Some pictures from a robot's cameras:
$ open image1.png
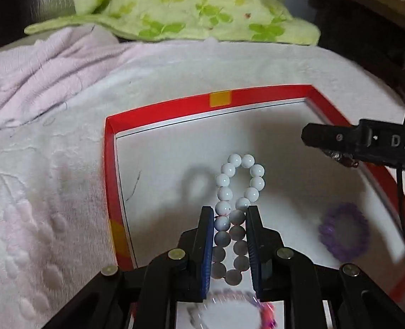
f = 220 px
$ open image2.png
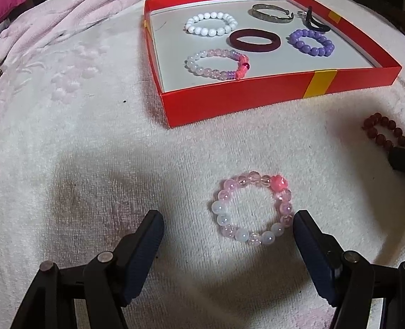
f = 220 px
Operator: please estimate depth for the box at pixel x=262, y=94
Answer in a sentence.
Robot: Looking through the camera, the box at pixel x=262, y=94 is about 14.8 cm away.
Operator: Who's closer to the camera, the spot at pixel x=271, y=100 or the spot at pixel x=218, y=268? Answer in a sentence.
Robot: Between the spot at pixel x=271, y=100 and the spot at pixel x=218, y=268, the one more in the foreground is the spot at pixel x=218, y=268.
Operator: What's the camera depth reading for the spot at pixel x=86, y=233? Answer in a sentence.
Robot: The spot at pixel x=86, y=233 lies at roughly 12.1 cm from the camera.
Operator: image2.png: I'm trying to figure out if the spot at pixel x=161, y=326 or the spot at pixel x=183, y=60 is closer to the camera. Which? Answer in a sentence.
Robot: For the spot at pixel x=161, y=326 versus the spot at pixel x=183, y=60, closer to the camera is the spot at pixel x=161, y=326.
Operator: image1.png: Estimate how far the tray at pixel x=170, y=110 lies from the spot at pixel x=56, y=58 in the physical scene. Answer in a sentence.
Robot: The vector from the spot at pixel x=56, y=58 to the tray at pixel x=170, y=110 has a length of 23.5 cm.
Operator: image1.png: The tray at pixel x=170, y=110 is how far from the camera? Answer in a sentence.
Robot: From the lens, the tray at pixel x=170, y=110 is about 22.5 cm away.
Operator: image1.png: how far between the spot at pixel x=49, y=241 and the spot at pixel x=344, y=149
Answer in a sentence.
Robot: In the real scene, the spot at pixel x=49, y=241 and the spot at pixel x=344, y=149 are separated by 24.9 cm, point to point.
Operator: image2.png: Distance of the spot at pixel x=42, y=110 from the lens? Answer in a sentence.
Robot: Judging by eye, the spot at pixel x=42, y=110 is 18.7 cm from the camera.
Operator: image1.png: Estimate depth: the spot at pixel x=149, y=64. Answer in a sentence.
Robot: The z-distance from the camera to the spot at pixel x=149, y=64 is 34.7 cm.
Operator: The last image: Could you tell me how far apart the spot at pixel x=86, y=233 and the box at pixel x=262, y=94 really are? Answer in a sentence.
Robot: As the crow flies, the spot at pixel x=86, y=233 to the box at pixel x=262, y=94 is 15.4 cm.
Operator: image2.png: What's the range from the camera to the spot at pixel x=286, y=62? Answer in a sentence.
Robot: From where the picture was taken, the spot at pixel x=286, y=62 is about 18.6 cm away.
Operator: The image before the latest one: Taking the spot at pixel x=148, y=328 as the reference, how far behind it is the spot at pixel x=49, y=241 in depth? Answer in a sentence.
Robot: Compared with the spot at pixel x=148, y=328, the spot at pixel x=49, y=241 is farther from the lens by 10.6 cm.
